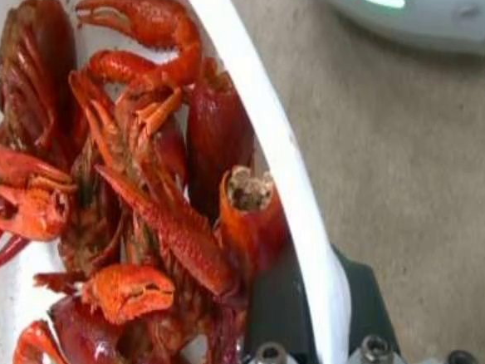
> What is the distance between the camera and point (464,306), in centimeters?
63.3 cm
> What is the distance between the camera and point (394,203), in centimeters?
70.7 cm
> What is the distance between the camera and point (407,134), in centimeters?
70.0 cm
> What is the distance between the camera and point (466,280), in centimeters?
63.5 cm
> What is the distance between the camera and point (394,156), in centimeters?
71.0 cm
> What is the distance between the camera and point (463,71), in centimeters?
65.5 cm
